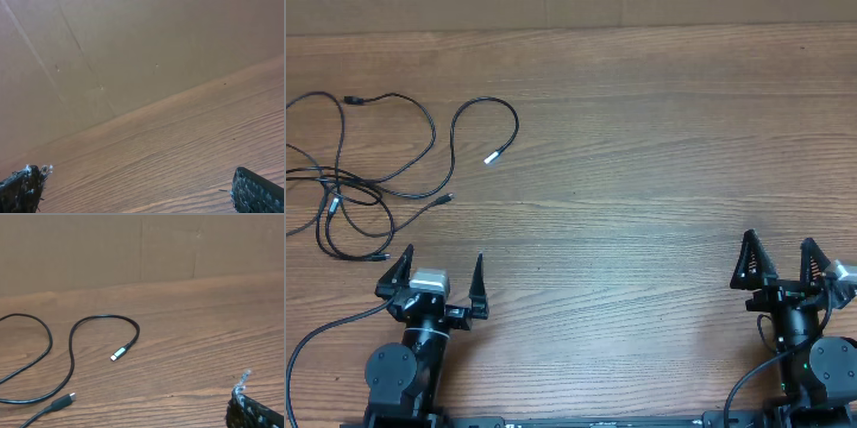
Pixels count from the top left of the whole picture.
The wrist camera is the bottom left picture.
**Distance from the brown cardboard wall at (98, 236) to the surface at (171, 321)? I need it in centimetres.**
27

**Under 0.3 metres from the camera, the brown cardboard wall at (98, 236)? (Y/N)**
N

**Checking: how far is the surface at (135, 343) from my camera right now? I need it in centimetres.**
40

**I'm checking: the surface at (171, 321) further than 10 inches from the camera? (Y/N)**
Y

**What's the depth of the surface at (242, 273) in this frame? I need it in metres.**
0.69

